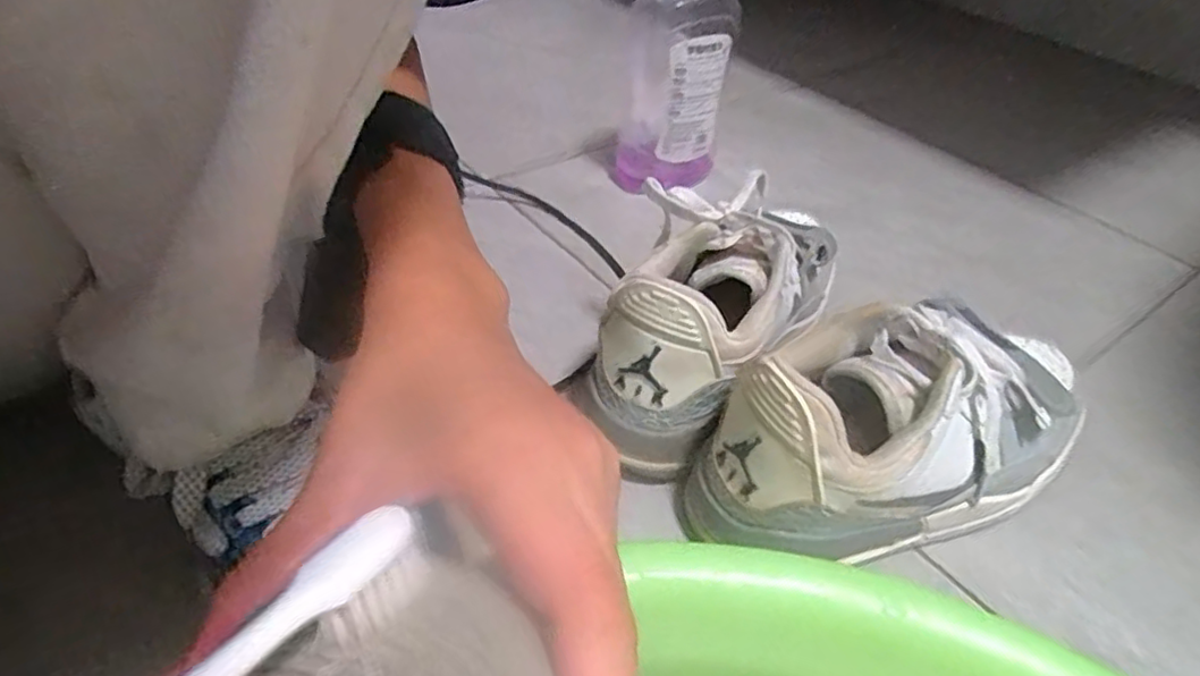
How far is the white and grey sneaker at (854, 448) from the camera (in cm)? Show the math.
Edge pixels: (675, 512), (1082, 401)
Real span parallel to the image plane ≈ 19.8 cm
Span in the image = √((1082 − 675)² + (512 − 401)²) = 422 px
Focal length ≈ 710 px
Distance = focal length × real span ÷ span in the image = 710 × 19.8 ÷ 422 = 33.3 cm
